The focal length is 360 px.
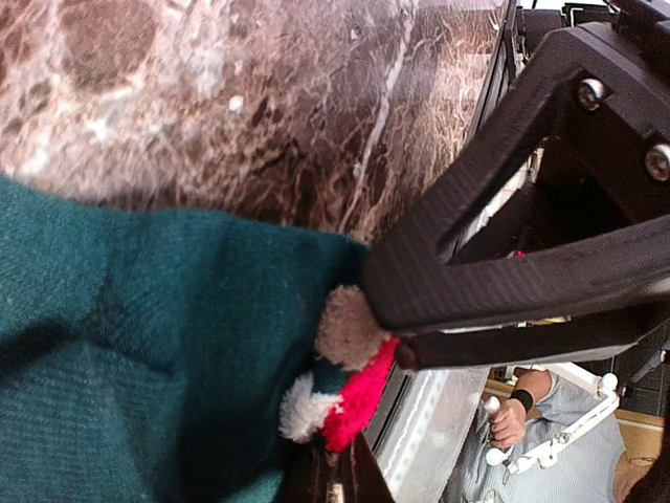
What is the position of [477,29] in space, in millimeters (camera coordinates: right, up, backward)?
(105, 155, -203)

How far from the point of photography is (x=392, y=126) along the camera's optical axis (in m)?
0.110

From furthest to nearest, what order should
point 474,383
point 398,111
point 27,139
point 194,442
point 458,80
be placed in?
point 474,383 → point 458,80 → point 398,111 → point 194,442 → point 27,139

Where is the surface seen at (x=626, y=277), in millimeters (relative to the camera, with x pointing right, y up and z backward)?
(50, -4, -45)

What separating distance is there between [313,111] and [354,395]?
0.067m

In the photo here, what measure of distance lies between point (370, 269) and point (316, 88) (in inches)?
1.68

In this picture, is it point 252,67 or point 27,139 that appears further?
point 252,67

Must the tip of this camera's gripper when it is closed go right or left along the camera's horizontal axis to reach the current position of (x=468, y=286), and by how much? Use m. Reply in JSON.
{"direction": "right", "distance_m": 0.022}

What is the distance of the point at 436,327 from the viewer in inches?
2.41

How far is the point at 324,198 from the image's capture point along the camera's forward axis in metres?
0.086

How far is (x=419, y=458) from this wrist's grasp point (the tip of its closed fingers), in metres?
0.181

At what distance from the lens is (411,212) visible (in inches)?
2.71

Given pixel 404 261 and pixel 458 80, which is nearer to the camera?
pixel 404 261

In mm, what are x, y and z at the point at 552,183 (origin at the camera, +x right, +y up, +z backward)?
(76, 23, -103)

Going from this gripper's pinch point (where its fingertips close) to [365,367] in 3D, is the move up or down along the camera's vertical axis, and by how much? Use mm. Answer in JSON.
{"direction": "up", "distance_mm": 26}

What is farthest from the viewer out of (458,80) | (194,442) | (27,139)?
(458,80)

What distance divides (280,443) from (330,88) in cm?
8.5

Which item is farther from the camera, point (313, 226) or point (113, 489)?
point (313, 226)

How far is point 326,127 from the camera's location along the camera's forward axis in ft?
0.269

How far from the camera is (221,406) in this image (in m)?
0.061

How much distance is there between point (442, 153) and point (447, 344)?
0.099 metres

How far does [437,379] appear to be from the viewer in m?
0.208

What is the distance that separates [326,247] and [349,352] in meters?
0.023

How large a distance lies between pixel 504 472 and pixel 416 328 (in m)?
0.891

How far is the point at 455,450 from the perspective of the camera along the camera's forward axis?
437mm

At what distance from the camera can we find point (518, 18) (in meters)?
0.321

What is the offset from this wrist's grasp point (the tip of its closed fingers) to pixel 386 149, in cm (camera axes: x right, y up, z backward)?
(1.7, 8.4, -1.9)
